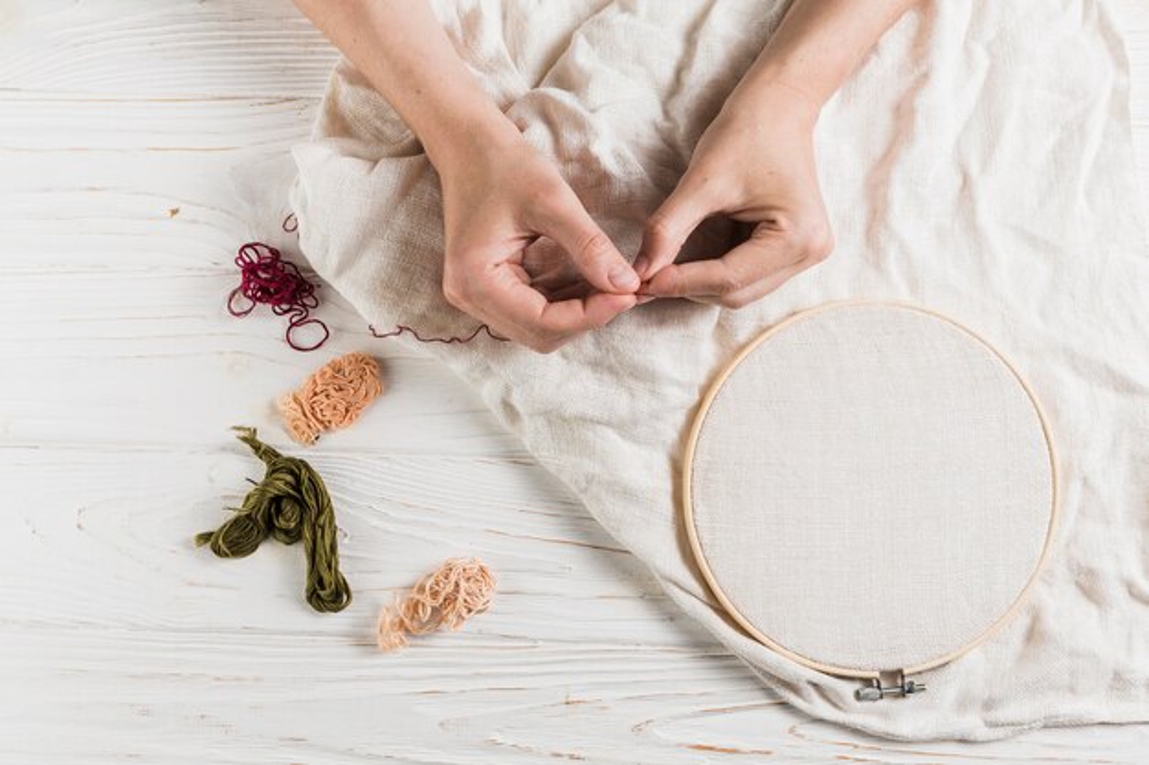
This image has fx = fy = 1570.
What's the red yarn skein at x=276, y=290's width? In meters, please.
0.046 m.
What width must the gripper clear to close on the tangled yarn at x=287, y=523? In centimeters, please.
7.2 cm.
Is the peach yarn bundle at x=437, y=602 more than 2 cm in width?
Yes.
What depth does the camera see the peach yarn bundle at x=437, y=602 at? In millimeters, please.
896 mm.
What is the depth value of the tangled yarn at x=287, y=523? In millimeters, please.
902 mm.
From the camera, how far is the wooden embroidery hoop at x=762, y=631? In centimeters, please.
87.8 cm.
